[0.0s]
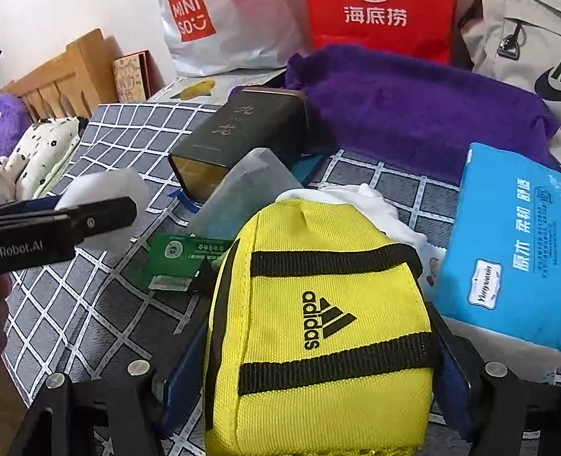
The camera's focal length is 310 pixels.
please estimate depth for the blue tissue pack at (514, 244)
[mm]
138

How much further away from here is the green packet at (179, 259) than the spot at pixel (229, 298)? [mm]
140

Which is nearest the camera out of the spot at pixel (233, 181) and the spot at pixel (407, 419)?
spot at pixel (407, 419)

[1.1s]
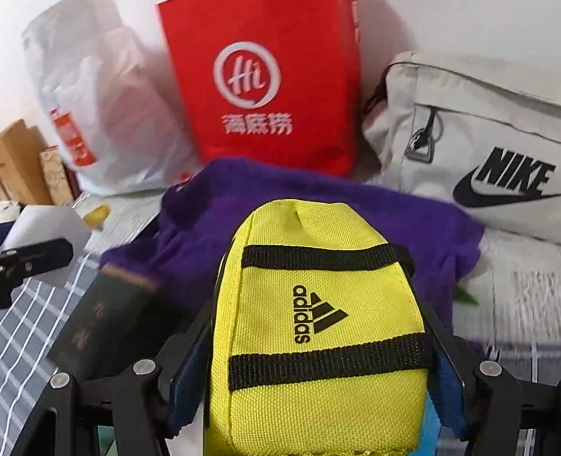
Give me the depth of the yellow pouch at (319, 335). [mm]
88

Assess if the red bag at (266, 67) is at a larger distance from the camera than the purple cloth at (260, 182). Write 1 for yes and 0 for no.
0

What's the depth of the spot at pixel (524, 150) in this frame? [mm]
245

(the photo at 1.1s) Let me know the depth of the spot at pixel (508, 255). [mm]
277

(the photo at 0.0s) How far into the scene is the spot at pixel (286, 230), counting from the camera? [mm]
117

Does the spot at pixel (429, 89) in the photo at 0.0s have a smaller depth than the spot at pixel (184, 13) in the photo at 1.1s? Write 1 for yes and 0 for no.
0

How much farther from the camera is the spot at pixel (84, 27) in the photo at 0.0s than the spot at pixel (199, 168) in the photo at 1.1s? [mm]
263

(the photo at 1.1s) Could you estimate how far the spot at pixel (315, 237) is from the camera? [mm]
122

